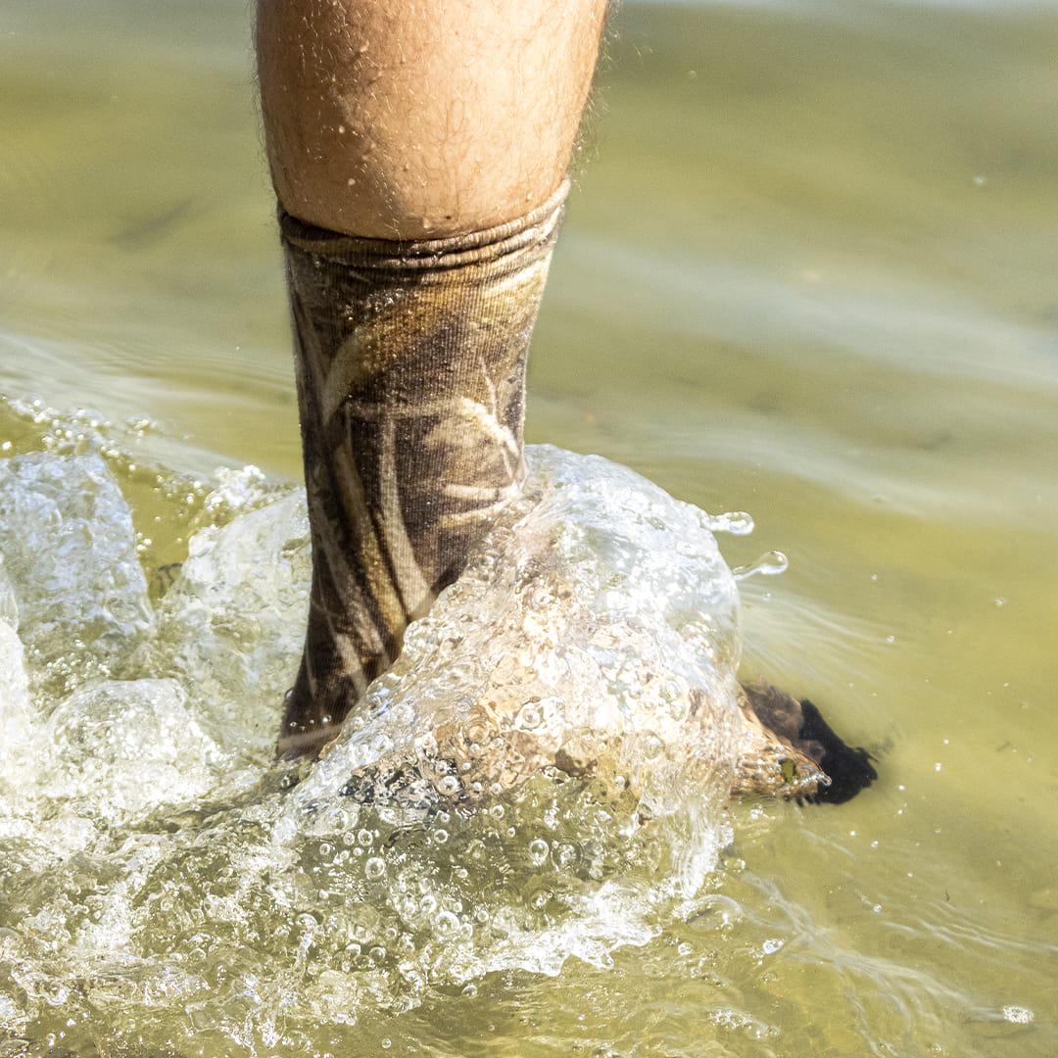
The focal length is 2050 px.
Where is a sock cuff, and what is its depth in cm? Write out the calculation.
Position in the image: (432, 251)
Opposite edges: (288, 251), (556, 234)
Apparent size = √((556 − 288)² + (251 − 234)²) = 269 px
True size ≈ 10.2 cm
Distance from the camera = focal length × true size / apparent size = 2050 × 10.2 / 269 = 77.7 cm
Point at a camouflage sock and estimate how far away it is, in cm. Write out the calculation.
Position in the image: (402, 432)
Opposite edges: (317, 749), (453, 237)
Apparent size = √((453 − 317)² + (749 − 237)²) = 530 px
True size ≈ 21.2 cm
Distance from the camera = focal length × true size / apparent size = 2050 × 21.2 / 530 = 82.0 cm
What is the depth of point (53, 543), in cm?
108.2
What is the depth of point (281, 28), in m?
0.734
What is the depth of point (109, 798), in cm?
91.7
